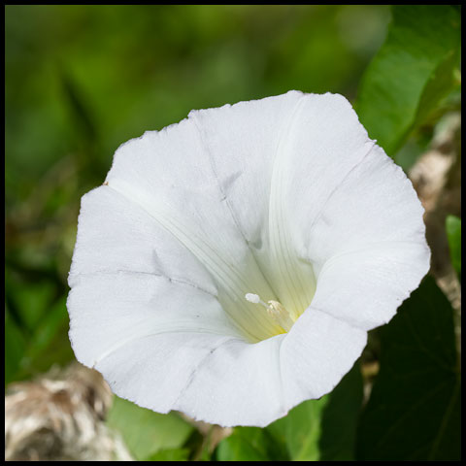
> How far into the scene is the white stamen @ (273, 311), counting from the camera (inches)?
6.5 in
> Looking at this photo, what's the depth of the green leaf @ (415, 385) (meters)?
0.173 m
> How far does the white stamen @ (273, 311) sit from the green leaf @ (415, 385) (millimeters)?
27 mm
